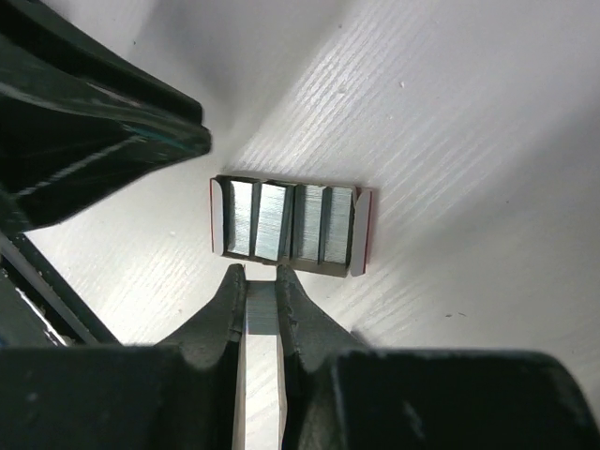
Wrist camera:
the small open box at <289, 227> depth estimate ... 0.189 m
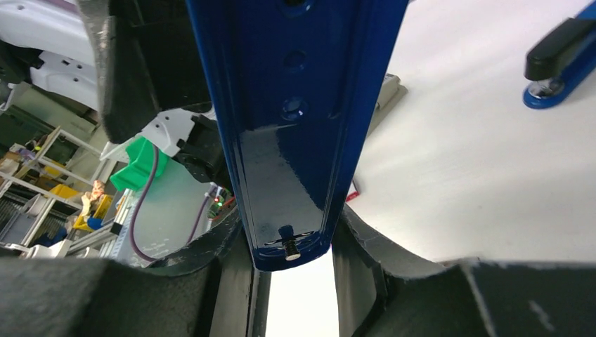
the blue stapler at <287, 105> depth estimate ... 0.063 m
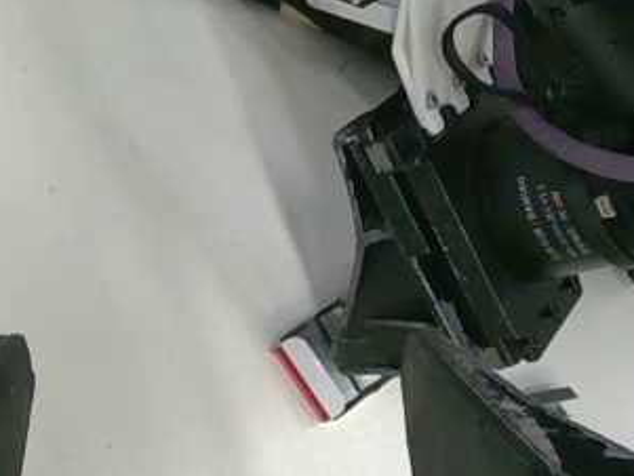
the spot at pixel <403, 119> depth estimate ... 0.296 m
